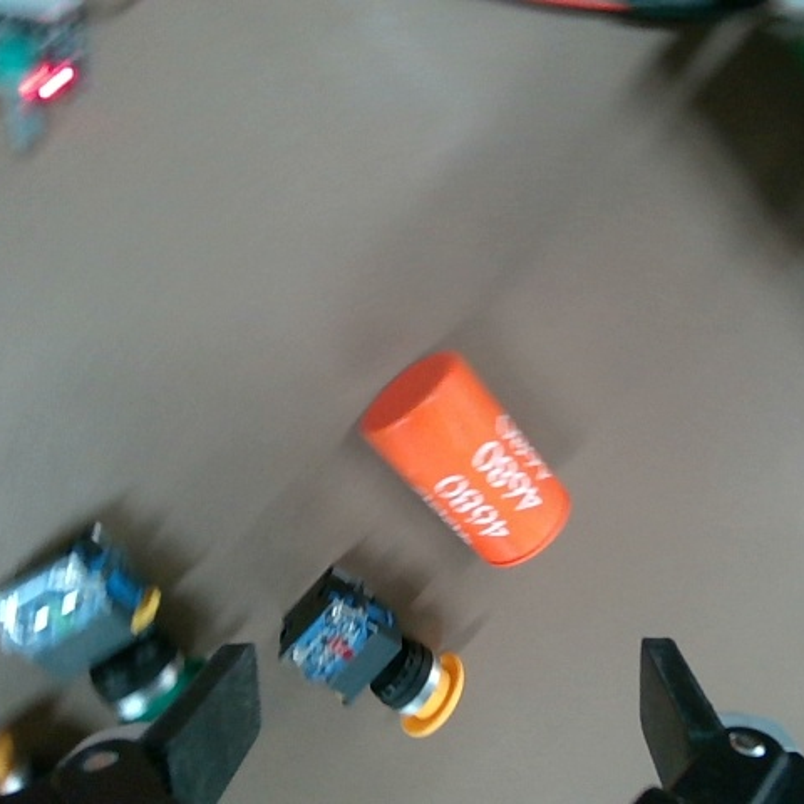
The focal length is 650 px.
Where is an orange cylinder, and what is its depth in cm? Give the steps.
Location: (469, 458)
Endpoints: (394, 379), (552, 540)
Apparent size = sqrt((552 - 394)^2 + (540 - 379)^2) = 226 px
Actual size ≈ 9.0 cm
Distance from the camera = focal length * actual size / apparent size = 650 * 9.0 / 226 = 25.9 cm
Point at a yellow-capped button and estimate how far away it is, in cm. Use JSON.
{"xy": [369, 654], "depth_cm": 26.8}
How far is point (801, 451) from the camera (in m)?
0.34
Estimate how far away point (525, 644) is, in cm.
32.5
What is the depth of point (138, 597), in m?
0.25
